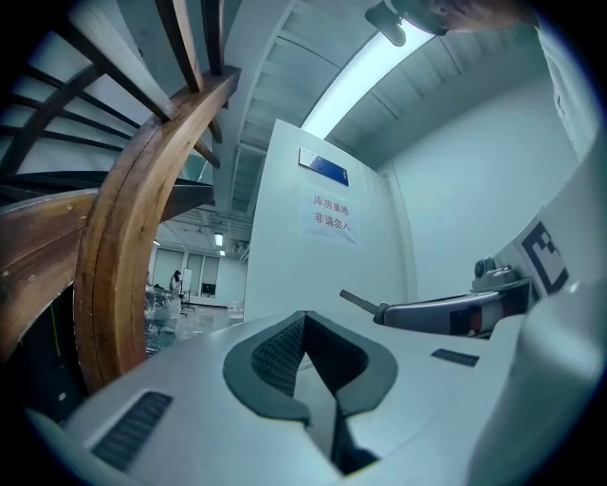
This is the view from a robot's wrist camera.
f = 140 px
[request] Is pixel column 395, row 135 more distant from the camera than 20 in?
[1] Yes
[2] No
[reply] [1]
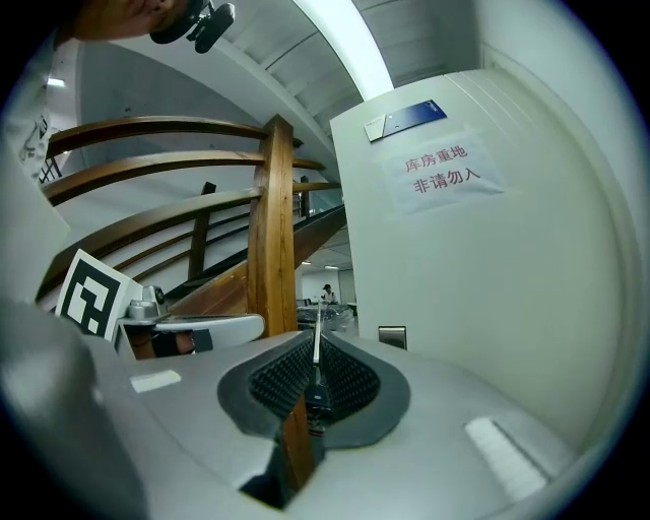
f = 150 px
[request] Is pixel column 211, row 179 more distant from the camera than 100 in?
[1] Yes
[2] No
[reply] [2]
